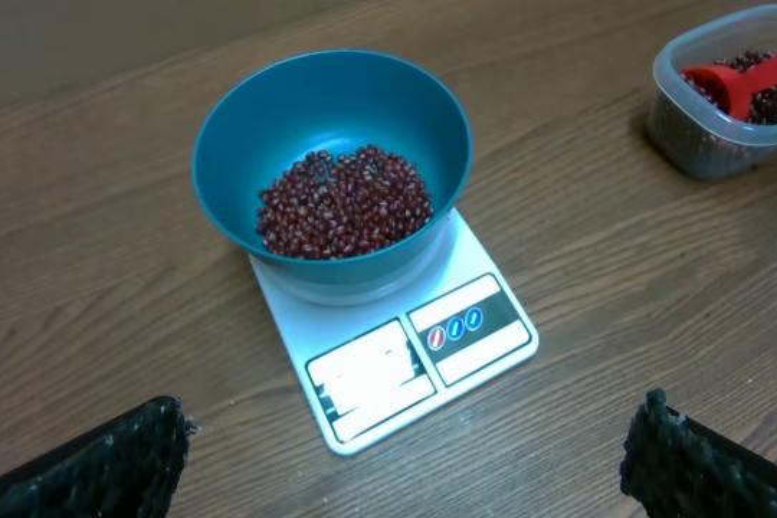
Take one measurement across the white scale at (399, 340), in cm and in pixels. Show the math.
True span ≈ 15.1 cm
Opposite edges: (292, 360), (499, 272)
Span in the image = √((499 − 292)² + (360 − 272)²) = 225 px
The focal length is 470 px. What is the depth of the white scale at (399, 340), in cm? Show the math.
Depth = focal length × true span ÷ span in the image = 470 × 15.1 ÷ 225 = 31.5 cm
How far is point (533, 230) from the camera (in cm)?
37.1
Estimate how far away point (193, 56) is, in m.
0.483
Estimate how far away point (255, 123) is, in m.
0.321
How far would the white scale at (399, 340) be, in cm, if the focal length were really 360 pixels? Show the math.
Depth = focal length × true span ÷ span in the image = 360 × 15.1 ÷ 225 = 24.2 cm
